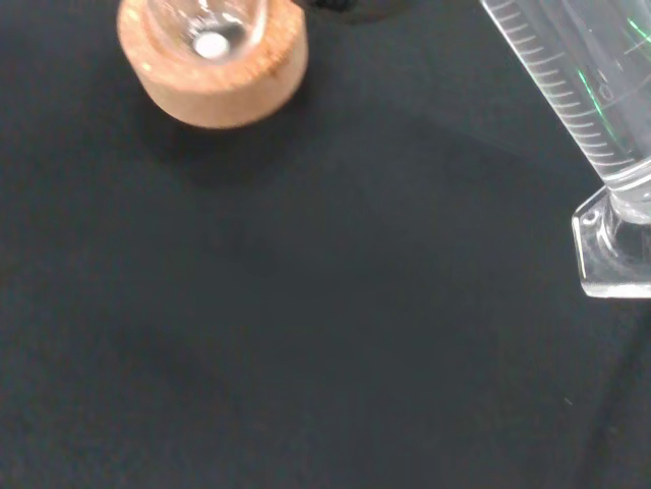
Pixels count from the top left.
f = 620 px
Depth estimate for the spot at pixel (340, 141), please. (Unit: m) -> 0.283 m.
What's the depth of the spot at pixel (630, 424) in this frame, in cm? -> 24.0 cm.
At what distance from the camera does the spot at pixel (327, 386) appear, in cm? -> 24.7 cm.
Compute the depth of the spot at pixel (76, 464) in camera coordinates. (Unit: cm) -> 24.0 cm.
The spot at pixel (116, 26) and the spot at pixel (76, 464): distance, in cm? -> 20.1 cm.
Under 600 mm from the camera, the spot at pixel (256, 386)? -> Yes.
